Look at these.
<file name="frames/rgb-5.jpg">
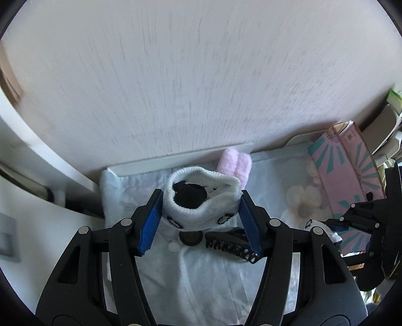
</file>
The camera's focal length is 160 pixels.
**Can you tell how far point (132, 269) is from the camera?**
4.6 centimetres

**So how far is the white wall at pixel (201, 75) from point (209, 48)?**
3.2 centimetres

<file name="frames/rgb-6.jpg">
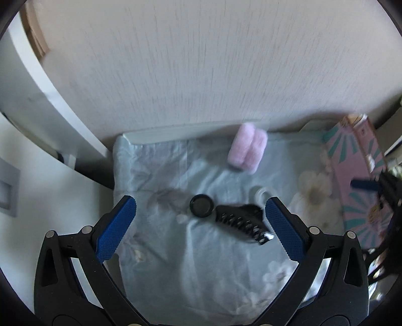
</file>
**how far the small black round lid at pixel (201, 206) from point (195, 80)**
17.8 centimetres

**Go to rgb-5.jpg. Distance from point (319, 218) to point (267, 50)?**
35.1 centimetres

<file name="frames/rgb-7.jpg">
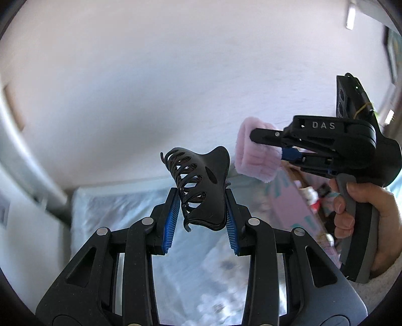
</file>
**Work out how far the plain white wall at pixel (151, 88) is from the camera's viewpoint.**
18.4 centimetres

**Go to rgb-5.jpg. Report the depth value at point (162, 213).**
11.0 centimetres

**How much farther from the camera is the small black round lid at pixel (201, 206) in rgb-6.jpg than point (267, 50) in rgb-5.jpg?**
11.1 centimetres

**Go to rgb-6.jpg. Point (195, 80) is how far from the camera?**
16.9 centimetres

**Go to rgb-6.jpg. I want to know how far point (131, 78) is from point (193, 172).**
17.6 centimetres

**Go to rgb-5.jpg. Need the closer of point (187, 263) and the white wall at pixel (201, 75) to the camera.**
The white wall at pixel (201, 75)

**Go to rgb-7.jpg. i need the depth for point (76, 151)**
20.8 centimetres

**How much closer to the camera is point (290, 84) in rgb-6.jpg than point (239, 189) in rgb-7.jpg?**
20.5 centimetres

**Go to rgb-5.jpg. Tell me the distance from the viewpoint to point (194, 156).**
28.4 centimetres

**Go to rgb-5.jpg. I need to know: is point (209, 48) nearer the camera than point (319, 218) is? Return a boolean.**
True

